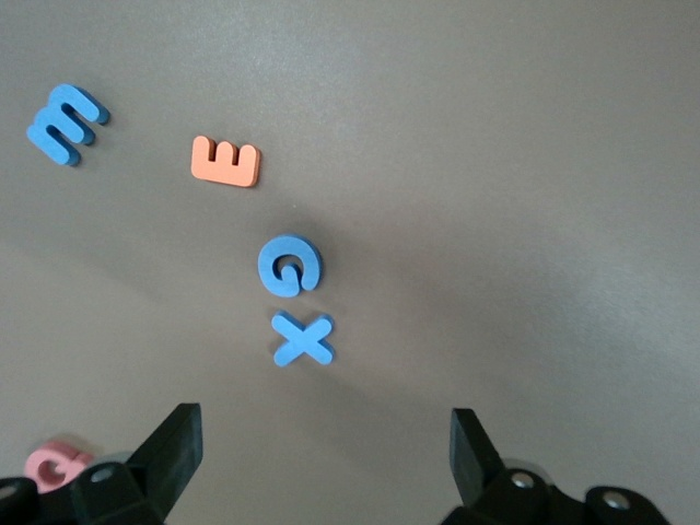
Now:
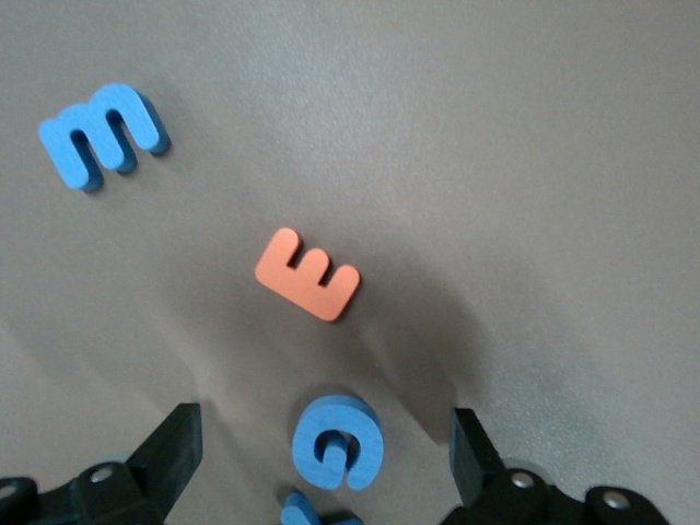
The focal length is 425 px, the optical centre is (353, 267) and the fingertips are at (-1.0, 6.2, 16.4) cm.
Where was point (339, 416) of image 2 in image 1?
[281, 246]
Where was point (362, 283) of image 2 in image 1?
[263, 155]
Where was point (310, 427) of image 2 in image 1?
[264, 259]
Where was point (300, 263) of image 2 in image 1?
[215, 155]
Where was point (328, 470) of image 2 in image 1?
[288, 284]
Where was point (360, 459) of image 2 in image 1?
[305, 269]
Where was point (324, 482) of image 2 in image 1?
[289, 293]
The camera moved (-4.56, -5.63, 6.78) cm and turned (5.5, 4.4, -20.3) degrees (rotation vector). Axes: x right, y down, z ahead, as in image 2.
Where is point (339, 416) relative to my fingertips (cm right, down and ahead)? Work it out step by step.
Same point in image 1: (281, 246)
Lens distortion: small
Corrected for the turn = (281, 246) rotated by (-5.5, -4.4, 20.3) degrees = (253, 256)
Parallax in y = 256 - 416 = -160 px
Pixels from centre = 256 - 267 = -11 px
Depth = (focal length · move down - pixels from centre · move ahead) / parallax = (425 · (-5.63) - (-11) · 6.78) / (-160) = (-2392.75 - (-74.58)) / (-160) = -2318.17 / (-160) = 14.5 cm
Right of the camera = (x - centre x) · depth / focal length = (339 - 353) · 14.5 / 425 = -0.5 cm
Down from the camera = (y - centre y) · depth / focal length = (416 - 267) · 14.5 / 425 = 5.1 cm
Offset = (right, down, depth) - fingertips = (-0.5, 5.1, 14.5) - (-1.0, 6.2, 16.4) = (0.5, -1.1, -1.9) cm
Between the fingers? maybe
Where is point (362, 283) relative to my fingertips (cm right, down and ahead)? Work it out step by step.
Same point in image 1: (263, 155)
Lens distortion: small
Corrected for the turn = (263, 155) rotated by (-5.5, -4.4, 20.3) degrees = (269, 166)
Parallax in y = 166 - 283 = -117 px
Pixels from centre = 166 - 267 = -101 px
Depth = (focal length · move down - pixels from centre · move ahead) / parallax = (425 · (-5.63) - (-101) · 6.78) / (-117) = (-2392.75 - (-684.78)) / (-117) = -1707.97 / (-117) = 14.6 cm
Right of the camera = (x - centre x) · depth / focal length = (362 - 353) · 14.6 / 425 = 0.3 cm
Down from the camera = (y - centre y) · depth / focal length = (283 - 267) · 14.6 / 425 = 0.5 cm
Offset = (right, down, depth) - fingertips = (0.3, 0.5, 14.6) - (-1.0, 6.2, 16.4) = (1.3, -5.7, -1.8) cm
Between the fingers? no
